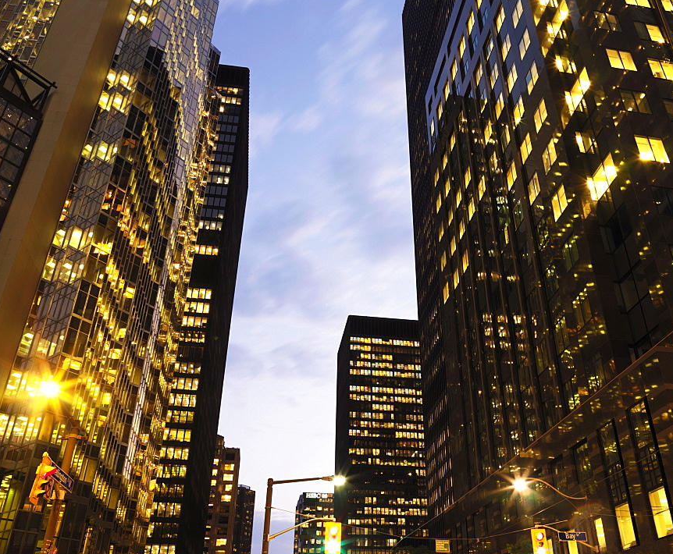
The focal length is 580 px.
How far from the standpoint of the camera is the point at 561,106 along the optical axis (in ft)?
186

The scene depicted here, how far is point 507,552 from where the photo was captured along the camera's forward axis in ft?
173

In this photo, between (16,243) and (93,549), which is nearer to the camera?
(16,243)

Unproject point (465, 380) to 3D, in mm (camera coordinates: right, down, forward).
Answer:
(17395, 13956, 77338)

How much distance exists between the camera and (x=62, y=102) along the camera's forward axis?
176 ft

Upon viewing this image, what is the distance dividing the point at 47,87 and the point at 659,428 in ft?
185

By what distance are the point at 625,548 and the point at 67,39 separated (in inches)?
2681

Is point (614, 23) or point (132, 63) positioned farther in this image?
point (132, 63)

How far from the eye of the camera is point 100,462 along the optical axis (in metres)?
62.7

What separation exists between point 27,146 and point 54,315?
687 inches

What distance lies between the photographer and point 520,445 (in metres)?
58.3

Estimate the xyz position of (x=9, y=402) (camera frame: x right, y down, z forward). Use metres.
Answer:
(-29.47, 11.33, 51.85)

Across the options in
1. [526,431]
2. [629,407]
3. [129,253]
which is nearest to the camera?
[629,407]

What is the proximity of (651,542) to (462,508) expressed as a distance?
3780cm

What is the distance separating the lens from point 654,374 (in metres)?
38.5

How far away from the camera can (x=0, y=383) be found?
1732 inches

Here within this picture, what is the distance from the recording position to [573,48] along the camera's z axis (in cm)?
5714

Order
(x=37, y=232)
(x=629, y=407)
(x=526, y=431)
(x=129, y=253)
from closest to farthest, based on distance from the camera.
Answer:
(x=629, y=407)
(x=37, y=232)
(x=526, y=431)
(x=129, y=253)

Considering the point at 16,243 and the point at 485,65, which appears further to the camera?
the point at 485,65

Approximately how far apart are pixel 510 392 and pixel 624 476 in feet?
73.2

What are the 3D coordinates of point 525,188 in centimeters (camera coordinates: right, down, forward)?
(2025, -944, 6207)

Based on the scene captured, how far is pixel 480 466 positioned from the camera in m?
69.2

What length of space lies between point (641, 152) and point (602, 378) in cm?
1810
